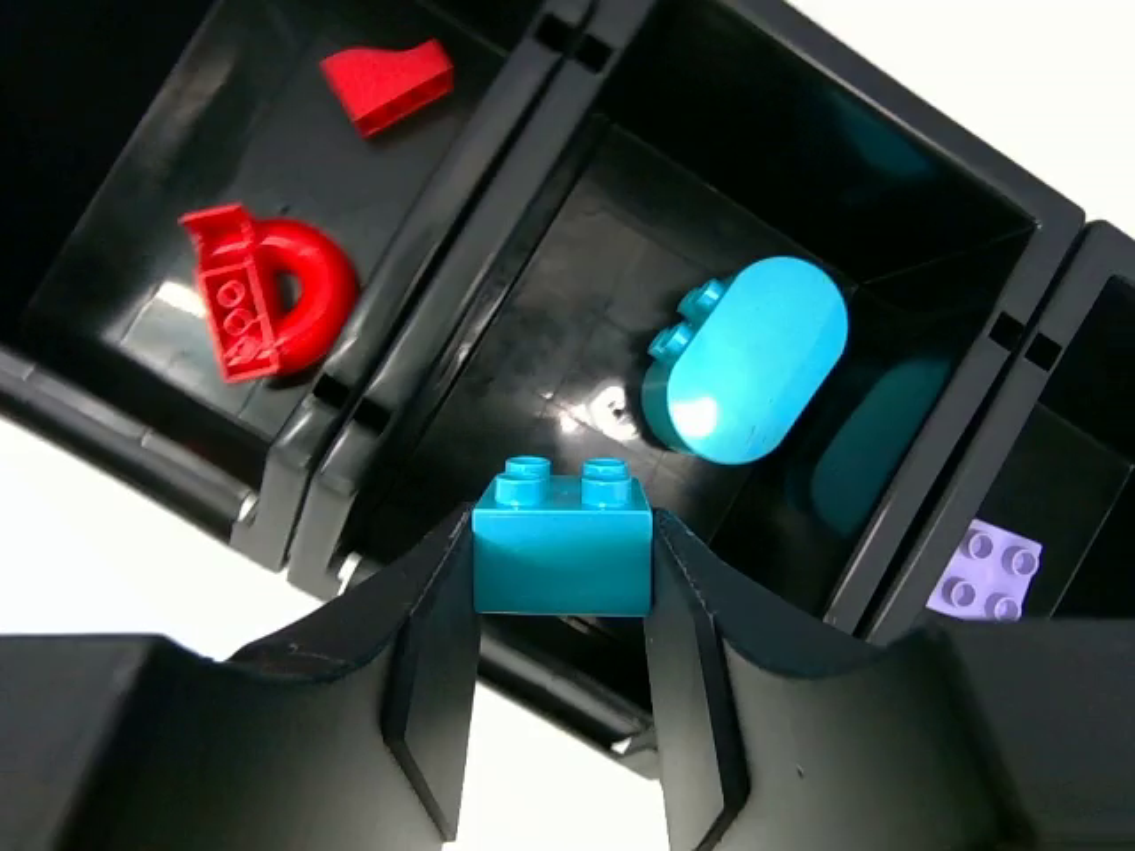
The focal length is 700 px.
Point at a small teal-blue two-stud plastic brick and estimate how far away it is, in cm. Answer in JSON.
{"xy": [559, 564], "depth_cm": 12.6}
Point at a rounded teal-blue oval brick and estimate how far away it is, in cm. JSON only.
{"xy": [754, 355], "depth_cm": 19.0}
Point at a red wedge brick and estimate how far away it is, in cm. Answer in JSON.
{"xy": [387, 84], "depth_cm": 19.9}
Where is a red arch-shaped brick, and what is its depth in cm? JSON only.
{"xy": [268, 289], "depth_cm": 19.8}
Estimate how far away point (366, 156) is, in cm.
21.4
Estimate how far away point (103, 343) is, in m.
0.207
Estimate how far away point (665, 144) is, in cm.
21.7
